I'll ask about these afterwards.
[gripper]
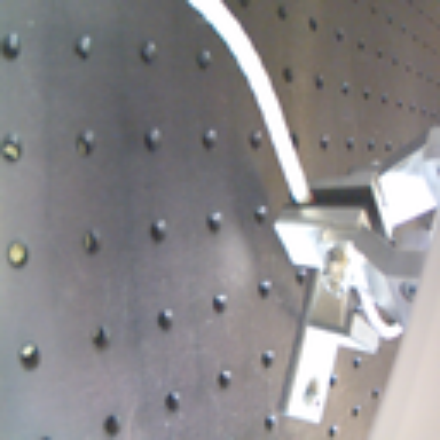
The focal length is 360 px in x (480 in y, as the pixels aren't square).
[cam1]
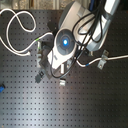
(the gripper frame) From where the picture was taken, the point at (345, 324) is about 15 cm away.
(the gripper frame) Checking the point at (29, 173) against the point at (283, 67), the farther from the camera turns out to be the point at (283, 67).
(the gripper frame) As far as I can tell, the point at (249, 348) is 15 cm from the camera.
